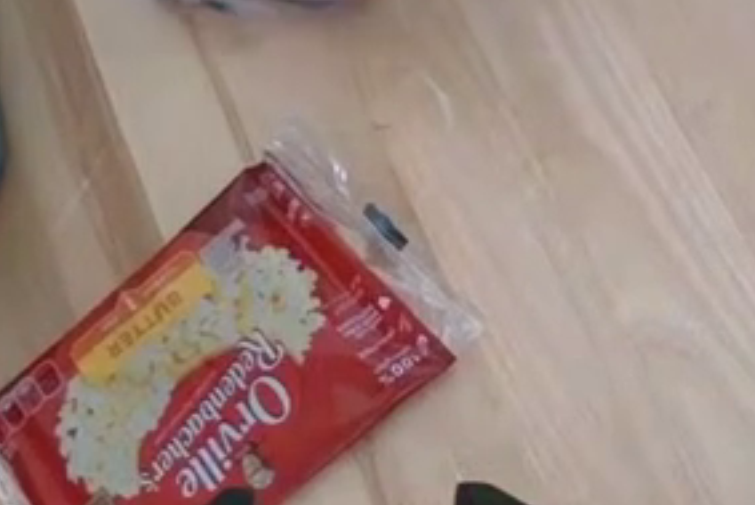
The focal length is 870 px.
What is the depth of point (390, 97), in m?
0.326
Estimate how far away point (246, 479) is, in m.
0.307
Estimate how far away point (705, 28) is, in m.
0.296
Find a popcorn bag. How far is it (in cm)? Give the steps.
Location: (260, 343)
Edge pixels: (121, 289), (296, 491)
Span in pixels = sqrt((296 - 121)**2 + (491 - 289)**2) = 267 px
True span ~ 10.2 cm
Depth = focal length * true span / span in pixels = 870 * 10.2 / 267 = 33.2 cm
